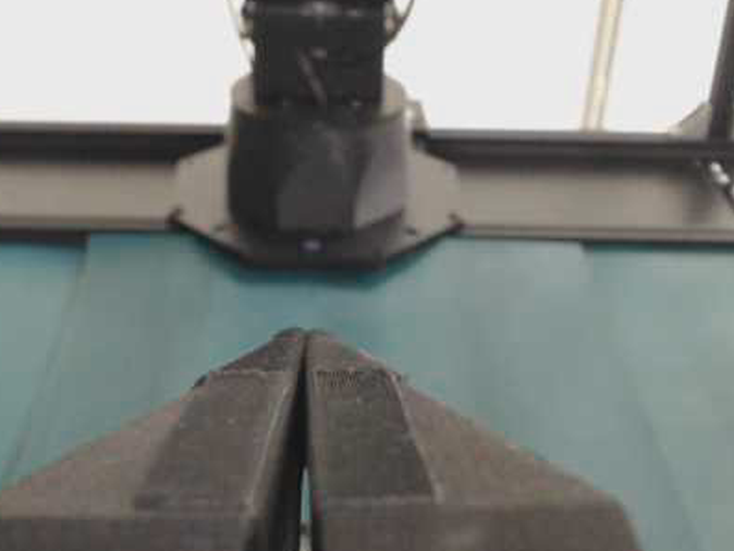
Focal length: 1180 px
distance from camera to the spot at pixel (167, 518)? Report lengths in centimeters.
It's 9.3 cm away.
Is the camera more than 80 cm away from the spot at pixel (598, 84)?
Yes
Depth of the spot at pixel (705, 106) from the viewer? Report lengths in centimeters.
100.2 cm from the camera.
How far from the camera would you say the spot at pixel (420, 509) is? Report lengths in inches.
Estimated at 3.8 in.
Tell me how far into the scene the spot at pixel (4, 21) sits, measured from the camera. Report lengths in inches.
The depth is 43.6 in.
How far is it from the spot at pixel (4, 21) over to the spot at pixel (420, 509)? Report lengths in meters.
Roughly 1.101 m.
